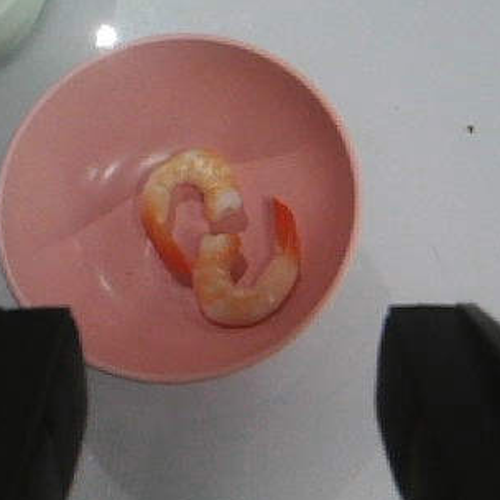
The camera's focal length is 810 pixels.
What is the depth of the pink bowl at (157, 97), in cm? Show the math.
True size ≈ 13.2 cm
Edge pixels: (48, 93), (312, 319)
Apparent size = √((312 - 48)² + (319 - 93)²) = 348 px
Distance from the camera = focal length × true size / apparent size = 810 × 13.2 / 348 = 30.7 cm
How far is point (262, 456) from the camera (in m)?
0.313
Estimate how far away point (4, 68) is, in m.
0.390
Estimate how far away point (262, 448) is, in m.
0.314
